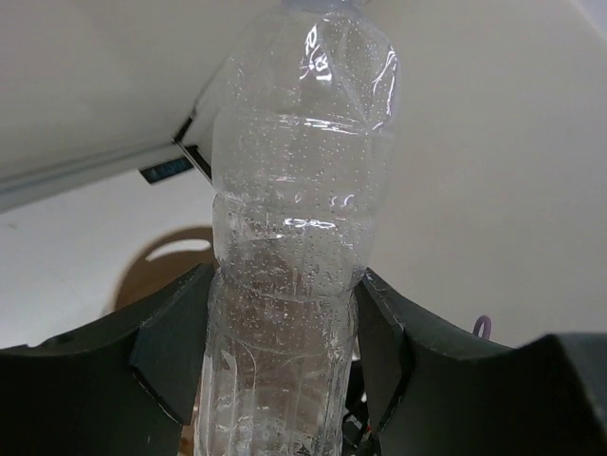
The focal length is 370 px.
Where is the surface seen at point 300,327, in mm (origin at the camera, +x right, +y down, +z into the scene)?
(1, 32, 126)

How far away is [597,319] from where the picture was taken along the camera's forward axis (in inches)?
21.00

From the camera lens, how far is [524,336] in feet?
1.970

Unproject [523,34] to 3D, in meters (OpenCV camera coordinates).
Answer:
(0.278, -0.241, 0.452)

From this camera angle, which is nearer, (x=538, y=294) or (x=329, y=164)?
(x=329, y=164)

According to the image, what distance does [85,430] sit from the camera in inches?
2.52

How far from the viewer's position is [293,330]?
0.125 meters

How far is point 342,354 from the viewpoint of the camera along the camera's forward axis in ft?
0.443

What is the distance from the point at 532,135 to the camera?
0.487 m

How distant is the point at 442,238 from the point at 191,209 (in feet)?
1.394

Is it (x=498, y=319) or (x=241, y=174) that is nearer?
(x=241, y=174)

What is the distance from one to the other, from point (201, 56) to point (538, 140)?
489mm

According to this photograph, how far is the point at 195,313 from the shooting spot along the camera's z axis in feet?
0.399

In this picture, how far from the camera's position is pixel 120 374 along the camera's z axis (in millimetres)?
72

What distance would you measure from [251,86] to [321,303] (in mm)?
75

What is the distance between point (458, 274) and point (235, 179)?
1.907 ft

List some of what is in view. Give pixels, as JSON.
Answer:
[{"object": "slim clear bottle", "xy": [299, 238]}]

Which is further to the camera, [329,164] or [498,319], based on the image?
[498,319]
